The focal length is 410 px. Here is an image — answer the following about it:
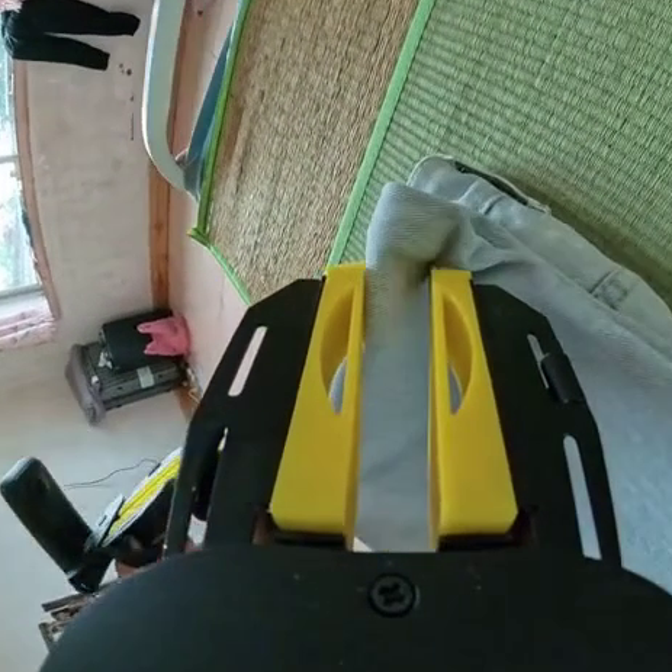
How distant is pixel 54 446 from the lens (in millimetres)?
3042

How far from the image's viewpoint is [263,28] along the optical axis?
0.368m

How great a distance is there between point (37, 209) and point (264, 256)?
272.7 cm

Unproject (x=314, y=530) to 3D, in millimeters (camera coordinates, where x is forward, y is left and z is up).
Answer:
(65, 4, -32)

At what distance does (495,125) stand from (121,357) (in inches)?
138.16

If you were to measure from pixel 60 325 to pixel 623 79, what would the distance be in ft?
12.490

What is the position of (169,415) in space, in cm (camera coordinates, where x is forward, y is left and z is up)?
(352.2, 149.1, -72.5)

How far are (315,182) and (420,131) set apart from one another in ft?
0.457

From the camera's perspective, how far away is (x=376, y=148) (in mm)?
291

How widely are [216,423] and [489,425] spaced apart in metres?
0.053

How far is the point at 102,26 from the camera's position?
1.651 m

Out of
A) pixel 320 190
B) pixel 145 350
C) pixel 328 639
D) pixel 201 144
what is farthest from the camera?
pixel 145 350

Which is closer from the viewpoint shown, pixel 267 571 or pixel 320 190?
pixel 267 571

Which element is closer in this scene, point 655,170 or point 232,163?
point 655,170

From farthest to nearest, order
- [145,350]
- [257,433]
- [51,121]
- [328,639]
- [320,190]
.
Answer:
[145,350]
[51,121]
[320,190]
[257,433]
[328,639]

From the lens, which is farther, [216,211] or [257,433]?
[216,211]

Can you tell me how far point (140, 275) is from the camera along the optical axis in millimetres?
3087

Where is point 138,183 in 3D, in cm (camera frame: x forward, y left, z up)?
(253.0, 138.2, 98.8)

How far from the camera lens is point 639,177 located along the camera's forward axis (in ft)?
0.500

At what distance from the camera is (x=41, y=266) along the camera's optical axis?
260.0 cm

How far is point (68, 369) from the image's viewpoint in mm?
3364

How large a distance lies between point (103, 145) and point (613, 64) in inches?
111.61

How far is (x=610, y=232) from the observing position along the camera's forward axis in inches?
6.85
